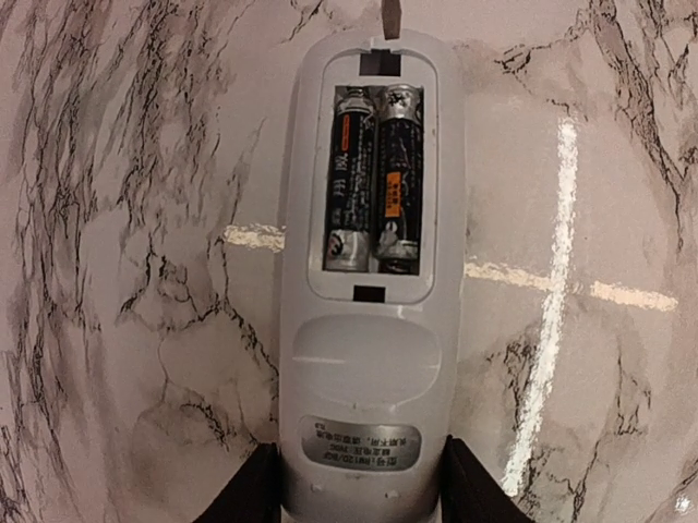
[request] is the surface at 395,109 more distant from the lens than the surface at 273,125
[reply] no
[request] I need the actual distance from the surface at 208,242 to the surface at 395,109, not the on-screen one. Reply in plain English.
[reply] The surface at 208,242 and the surface at 395,109 are 6.8 centimeters apart.
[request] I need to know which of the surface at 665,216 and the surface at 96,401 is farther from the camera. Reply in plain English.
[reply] Comparing the surface at 96,401 and the surface at 665,216, the more distant object is the surface at 96,401.
